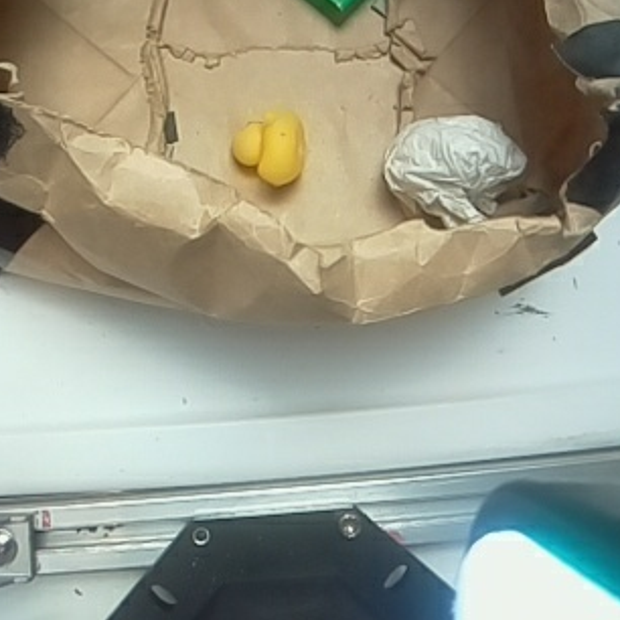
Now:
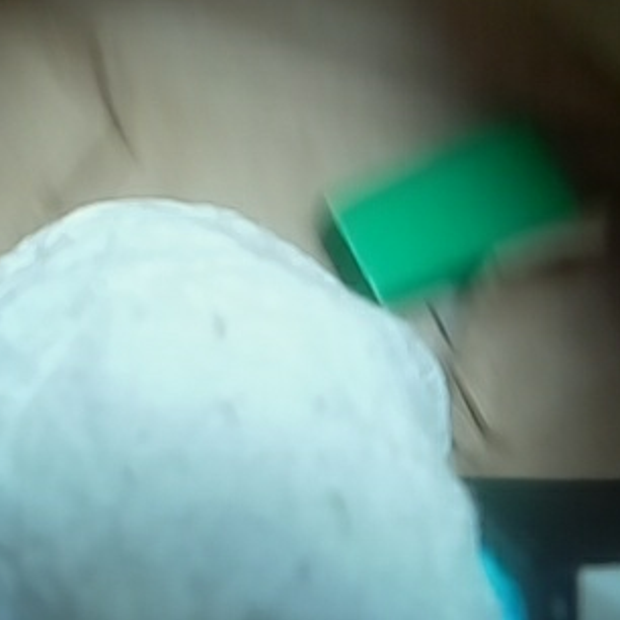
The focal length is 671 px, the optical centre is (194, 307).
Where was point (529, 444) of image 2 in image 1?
[449, 56]
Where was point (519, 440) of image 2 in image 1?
[443, 56]
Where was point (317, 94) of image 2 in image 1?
out of view
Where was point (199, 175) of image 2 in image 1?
out of view
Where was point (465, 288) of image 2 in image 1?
out of view
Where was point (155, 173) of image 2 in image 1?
out of view
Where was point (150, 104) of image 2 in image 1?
out of view
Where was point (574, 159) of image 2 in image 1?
out of view
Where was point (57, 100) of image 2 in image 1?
out of view
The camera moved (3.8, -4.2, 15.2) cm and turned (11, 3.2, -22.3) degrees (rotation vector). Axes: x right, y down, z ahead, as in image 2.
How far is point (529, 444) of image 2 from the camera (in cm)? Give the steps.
In image 1: (449, 56)
Lens distortion: too large to triangulate
Depth by eye ~ 16.5 cm
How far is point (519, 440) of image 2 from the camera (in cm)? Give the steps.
In image 1: (443, 56)
Lens distortion: too large to triangulate
Depth by eye ~ 16.5 cm
